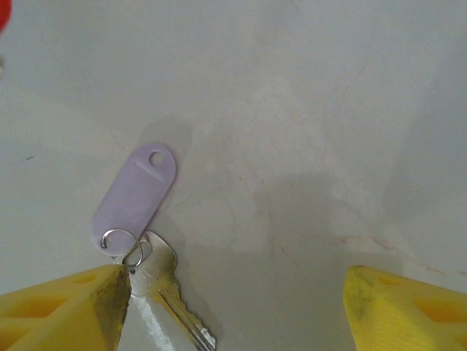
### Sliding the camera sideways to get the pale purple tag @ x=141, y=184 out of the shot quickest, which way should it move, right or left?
right

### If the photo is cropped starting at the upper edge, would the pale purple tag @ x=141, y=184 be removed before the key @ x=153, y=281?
yes

